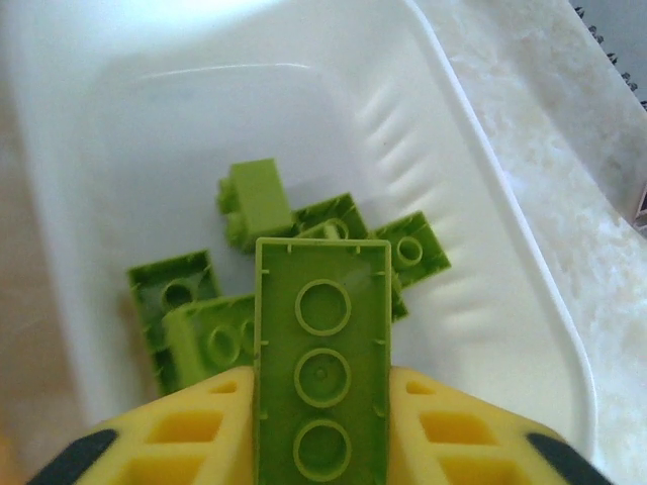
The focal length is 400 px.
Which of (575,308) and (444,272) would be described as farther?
(575,308)

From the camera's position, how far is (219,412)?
0.230ft

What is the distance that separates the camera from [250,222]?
0.159m

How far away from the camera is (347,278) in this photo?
91 mm

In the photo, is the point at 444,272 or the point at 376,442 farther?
the point at 444,272

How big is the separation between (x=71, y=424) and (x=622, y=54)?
534 mm

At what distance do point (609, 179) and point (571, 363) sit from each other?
0.209 m

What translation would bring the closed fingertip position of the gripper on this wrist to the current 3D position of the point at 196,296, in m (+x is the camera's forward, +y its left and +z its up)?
(0.060, 0.047, 0.015)

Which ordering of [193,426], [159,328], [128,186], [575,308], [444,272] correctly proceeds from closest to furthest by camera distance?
[193,426] < [159,328] < [128,186] < [444,272] < [575,308]

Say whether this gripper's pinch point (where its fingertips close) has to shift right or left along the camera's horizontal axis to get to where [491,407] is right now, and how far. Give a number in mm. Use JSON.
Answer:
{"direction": "right", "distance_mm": 31}

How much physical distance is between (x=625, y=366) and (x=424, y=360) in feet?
0.474

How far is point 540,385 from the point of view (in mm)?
159

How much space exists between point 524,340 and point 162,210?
0.548 ft

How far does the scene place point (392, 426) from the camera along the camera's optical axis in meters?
0.076

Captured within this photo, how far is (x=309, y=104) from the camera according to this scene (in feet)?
0.727

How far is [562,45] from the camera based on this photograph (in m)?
0.326

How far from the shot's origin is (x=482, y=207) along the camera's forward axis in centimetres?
17.2

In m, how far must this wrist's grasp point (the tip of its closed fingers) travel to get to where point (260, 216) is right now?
0.085

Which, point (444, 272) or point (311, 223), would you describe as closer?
point (311, 223)

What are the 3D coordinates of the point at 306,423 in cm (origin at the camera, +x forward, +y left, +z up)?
(8.4, 0.2, -3.8)

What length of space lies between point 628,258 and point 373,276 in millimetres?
272

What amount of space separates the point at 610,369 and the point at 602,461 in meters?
0.053

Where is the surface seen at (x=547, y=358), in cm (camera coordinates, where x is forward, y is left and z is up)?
(15.7, -9.2, -4.5)

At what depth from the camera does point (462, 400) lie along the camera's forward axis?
7.5cm

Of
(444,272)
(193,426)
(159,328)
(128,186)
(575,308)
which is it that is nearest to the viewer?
(193,426)

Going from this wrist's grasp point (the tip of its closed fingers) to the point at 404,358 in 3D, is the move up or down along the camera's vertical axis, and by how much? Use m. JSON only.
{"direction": "down", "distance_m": 0.021}

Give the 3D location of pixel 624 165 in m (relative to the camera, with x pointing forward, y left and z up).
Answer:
(0.303, -0.237, 0.062)
